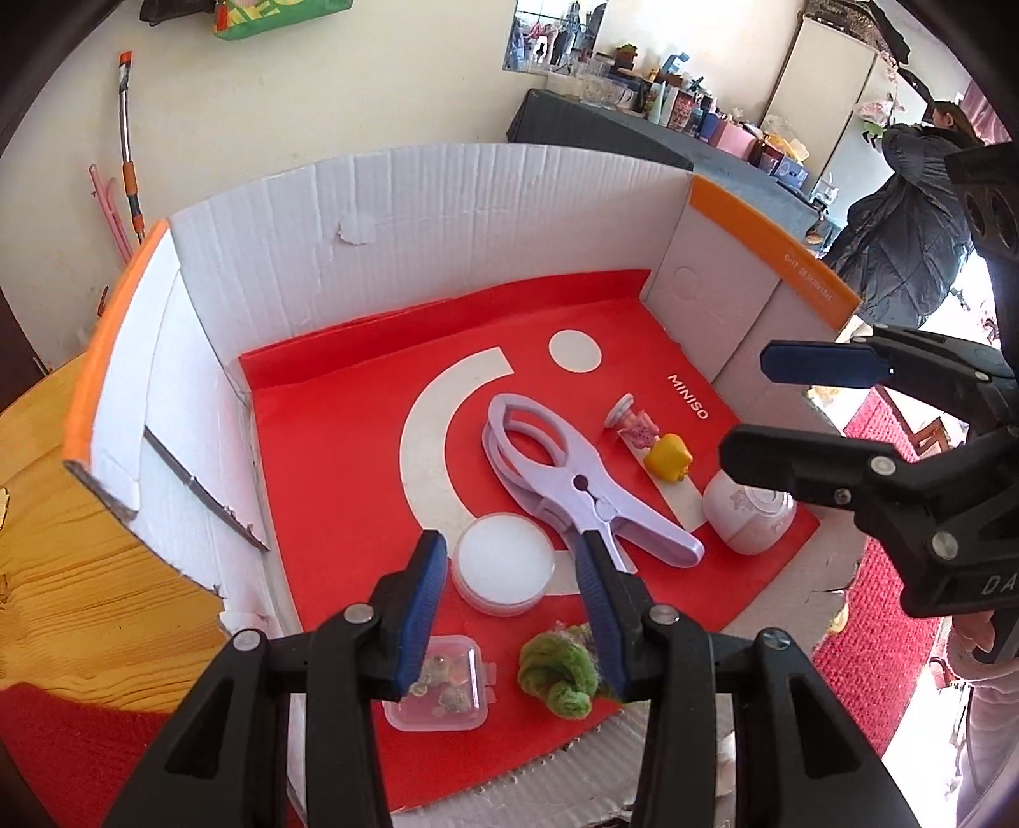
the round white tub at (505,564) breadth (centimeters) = 3.8
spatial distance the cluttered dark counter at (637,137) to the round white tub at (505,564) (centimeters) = 88.2
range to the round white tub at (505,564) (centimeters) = 13.9
